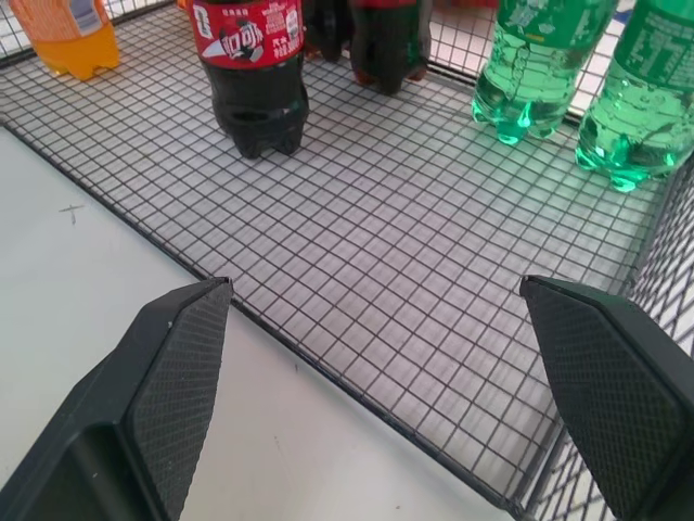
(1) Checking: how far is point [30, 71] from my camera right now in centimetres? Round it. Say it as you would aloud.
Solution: thirty-six centimetres
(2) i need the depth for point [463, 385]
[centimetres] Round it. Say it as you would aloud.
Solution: nineteen centimetres
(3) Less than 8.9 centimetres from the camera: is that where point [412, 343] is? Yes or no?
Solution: no
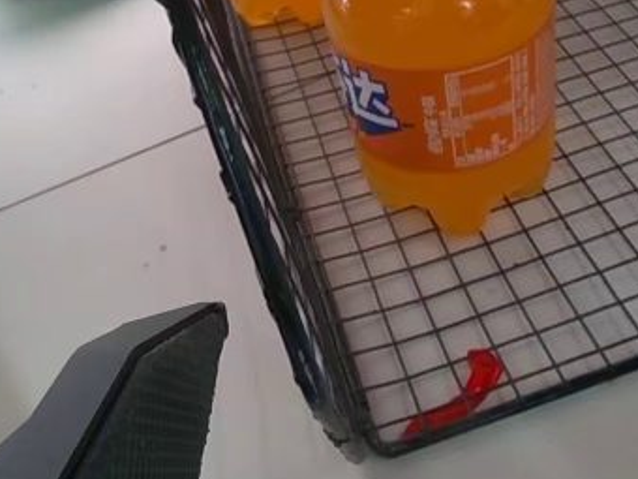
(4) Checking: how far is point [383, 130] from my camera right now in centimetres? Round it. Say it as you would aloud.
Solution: twenty-one centimetres
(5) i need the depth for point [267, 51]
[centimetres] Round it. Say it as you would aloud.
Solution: thirty-two centimetres
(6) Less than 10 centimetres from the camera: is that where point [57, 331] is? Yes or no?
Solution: no
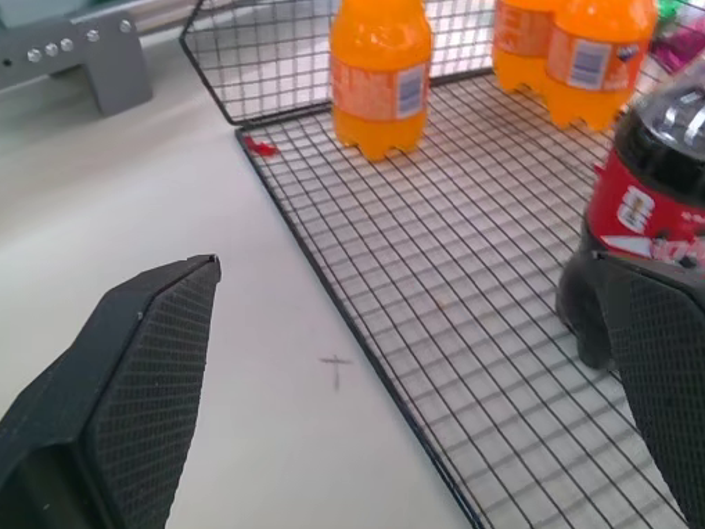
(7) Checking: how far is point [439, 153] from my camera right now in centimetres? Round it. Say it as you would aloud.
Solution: thirty-six centimetres
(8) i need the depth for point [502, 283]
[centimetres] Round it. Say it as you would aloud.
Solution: twenty-eight centimetres
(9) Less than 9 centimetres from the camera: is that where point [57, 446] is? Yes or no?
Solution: yes
